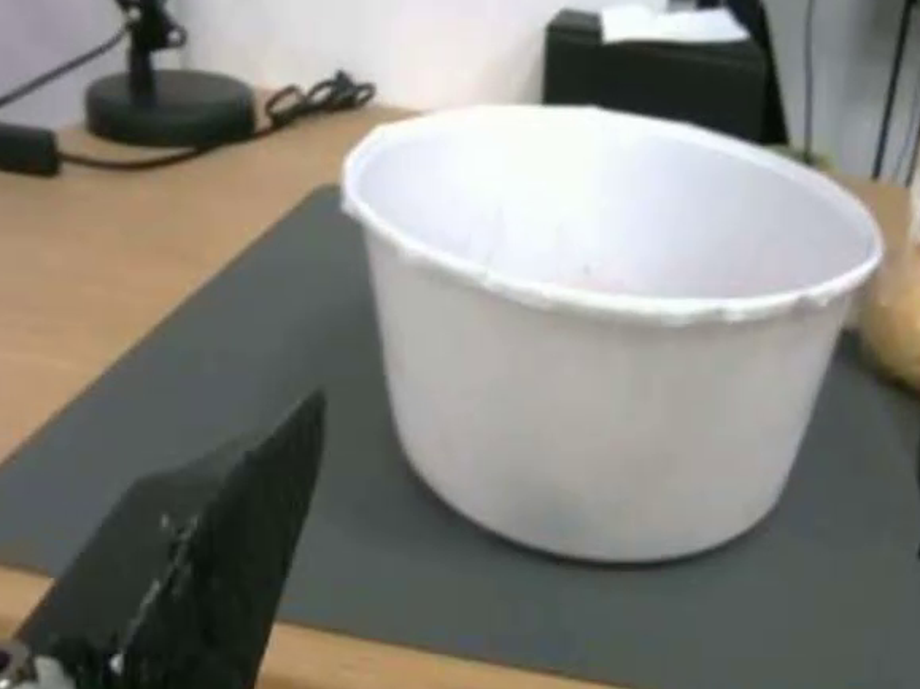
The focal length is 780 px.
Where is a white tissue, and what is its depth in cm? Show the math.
Pixel: (625, 23)
Endpoints: (601, 24), (737, 22)
Apparent size = √((737 - 601)² + (24 - 22)²) = 136 px
True size ≈ 13.1 cm
Depth = focal length · true size / apparent size = 780 · 13.1 / 136 = 75.1 cm
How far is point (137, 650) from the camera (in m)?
0.079
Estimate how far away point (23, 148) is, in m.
0.586
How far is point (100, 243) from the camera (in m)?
0.511
